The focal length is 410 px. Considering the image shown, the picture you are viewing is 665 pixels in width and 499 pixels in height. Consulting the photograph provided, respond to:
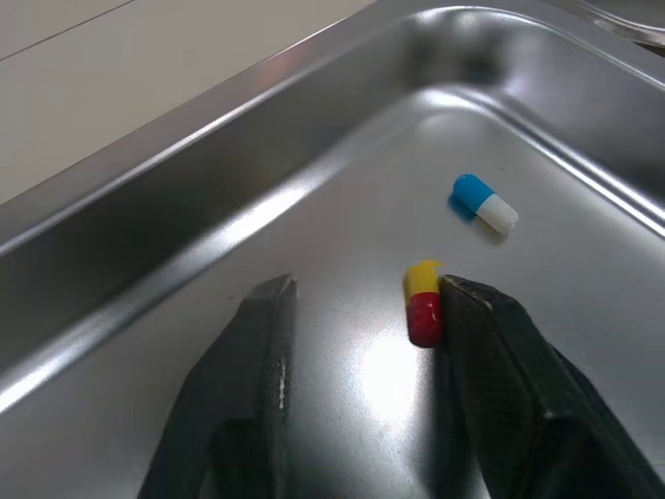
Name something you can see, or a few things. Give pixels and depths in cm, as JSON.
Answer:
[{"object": "nearby blue-white capsule", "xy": [485, 203], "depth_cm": 11.1}]

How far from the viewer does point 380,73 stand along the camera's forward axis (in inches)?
5.08

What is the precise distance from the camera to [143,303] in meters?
0.105

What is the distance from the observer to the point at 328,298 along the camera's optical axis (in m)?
0.106

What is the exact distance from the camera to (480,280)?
0.358ft

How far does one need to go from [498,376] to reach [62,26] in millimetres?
206

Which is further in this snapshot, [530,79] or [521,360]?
[530,79]

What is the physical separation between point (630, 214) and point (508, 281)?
41 mm

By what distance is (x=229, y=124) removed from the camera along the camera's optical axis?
10.2 centimetres

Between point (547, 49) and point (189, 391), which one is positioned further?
point (547, 49)

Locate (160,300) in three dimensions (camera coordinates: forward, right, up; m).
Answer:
(0.106, -0.047, -0.013)

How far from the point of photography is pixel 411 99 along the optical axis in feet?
0.453

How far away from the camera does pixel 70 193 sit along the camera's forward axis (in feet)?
0.293

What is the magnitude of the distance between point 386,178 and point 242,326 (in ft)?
0.238

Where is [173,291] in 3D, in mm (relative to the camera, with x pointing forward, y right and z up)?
(107, -44, -11)

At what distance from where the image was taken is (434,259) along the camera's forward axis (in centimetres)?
11.2

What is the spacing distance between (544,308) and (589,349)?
14 mm
